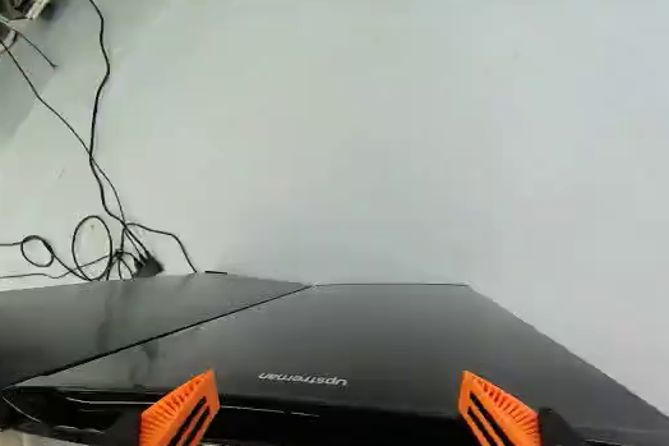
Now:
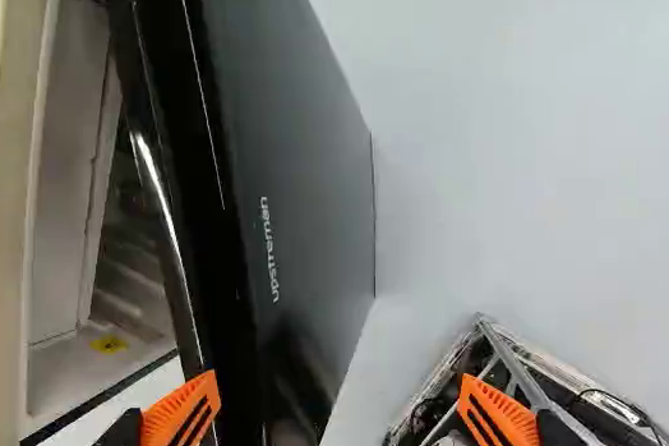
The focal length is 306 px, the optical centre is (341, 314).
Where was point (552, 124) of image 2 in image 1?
[465, 238]
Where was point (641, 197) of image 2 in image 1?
[572, 270]
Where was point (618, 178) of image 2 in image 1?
[543, 261]
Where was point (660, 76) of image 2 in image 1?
[543, 170]
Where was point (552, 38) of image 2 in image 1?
[437, 177]
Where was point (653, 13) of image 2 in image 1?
[515, 126]
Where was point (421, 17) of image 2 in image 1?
[331, 194]
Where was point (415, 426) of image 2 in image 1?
out of view
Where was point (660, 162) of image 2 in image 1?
[576, 237]
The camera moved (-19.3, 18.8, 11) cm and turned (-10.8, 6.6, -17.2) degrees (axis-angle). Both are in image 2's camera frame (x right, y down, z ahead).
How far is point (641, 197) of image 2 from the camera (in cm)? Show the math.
Match in image 1: (572, 270)
Lens distortion: too large to triangulate
Estimated depth ~ 73.3 cm
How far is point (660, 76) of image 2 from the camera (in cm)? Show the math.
Match in image 1: (543, 170)
Lens distortion: too large to triangulate
Estimated depth ~ 66.2 cm
